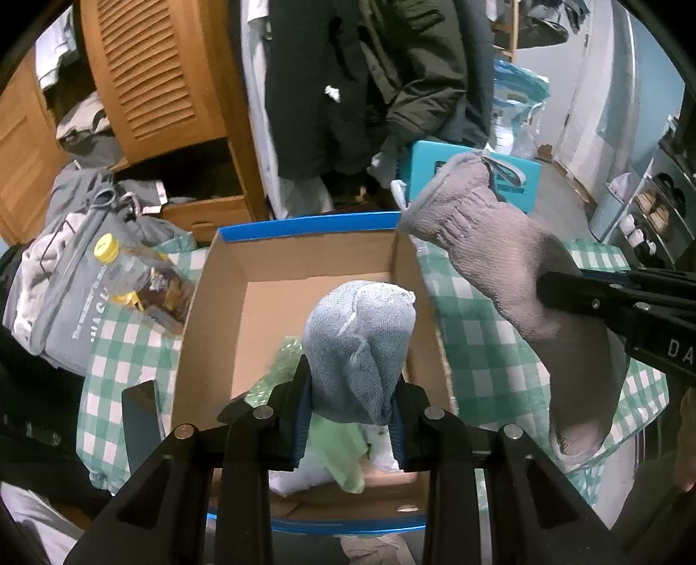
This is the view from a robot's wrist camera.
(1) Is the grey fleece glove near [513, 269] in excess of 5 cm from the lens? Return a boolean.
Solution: true
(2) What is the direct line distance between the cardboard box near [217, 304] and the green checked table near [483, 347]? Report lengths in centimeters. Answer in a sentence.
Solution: The estimated distance from the green checked table near [483, 347] to the cardboard box near [217, 304] is 33.6 cm.
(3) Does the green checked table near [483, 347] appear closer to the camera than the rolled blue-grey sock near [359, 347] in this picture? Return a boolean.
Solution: false
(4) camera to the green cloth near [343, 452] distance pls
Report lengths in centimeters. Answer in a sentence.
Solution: From the viewpoint of this photo, the green cloth near [343, 452] is 21.4 cm away.
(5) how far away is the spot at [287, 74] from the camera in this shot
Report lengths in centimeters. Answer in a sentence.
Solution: The camera sees the spot at [287, 74] at a depth of 38.8 cm.
